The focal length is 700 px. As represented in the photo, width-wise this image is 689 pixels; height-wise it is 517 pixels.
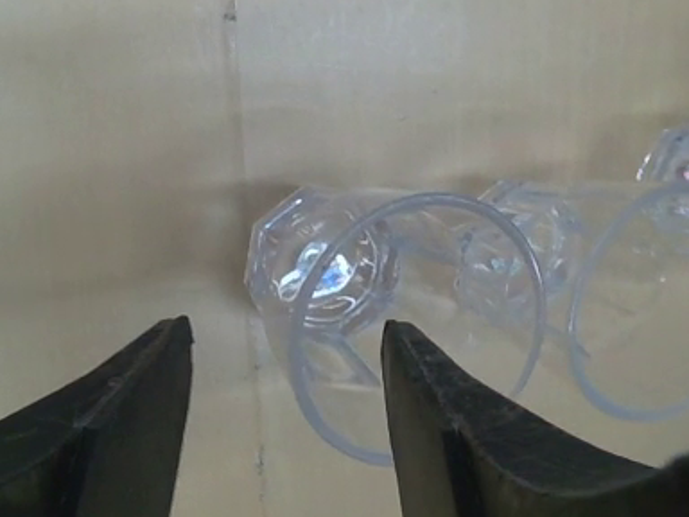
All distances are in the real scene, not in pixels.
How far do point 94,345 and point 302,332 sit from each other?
0.060 meters

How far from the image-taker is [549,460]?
7.5 cm

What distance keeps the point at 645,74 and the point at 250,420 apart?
0.577 ft

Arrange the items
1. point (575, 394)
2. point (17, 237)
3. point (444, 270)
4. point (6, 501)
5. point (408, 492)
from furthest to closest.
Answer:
point (575, 394)
point (444, 270)
point (17, 237)
point (408, 492)
point (6, 501)

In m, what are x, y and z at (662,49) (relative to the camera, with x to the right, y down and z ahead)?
(0.109, -0.072, 0.244)

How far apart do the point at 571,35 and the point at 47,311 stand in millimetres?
181

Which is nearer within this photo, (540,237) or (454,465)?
(454,465)

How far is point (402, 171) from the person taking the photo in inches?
8.53

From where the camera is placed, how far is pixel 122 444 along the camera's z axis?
3.80 inches

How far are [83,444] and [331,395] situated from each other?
0.148m

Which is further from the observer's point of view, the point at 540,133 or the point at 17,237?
the point at 540,133

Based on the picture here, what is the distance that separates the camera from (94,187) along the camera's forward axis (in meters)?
0.183

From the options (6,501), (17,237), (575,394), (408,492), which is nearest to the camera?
(6,501)

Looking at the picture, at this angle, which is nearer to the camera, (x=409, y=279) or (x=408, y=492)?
(x=408, y=492)

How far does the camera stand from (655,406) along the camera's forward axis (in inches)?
11.20

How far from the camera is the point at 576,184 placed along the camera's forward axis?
0.243m

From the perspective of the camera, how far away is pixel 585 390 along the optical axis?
26.8 cm

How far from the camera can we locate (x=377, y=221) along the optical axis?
21.4 cm

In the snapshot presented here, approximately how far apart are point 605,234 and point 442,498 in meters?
0.191

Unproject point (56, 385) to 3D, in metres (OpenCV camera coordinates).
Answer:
(-0.080, 0.035, 0.192)

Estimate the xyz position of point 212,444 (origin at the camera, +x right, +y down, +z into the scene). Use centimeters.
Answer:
(-4.1, 5.7, 21.5)

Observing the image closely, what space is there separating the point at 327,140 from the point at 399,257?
0.044m

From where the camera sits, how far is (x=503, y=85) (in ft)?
0.732
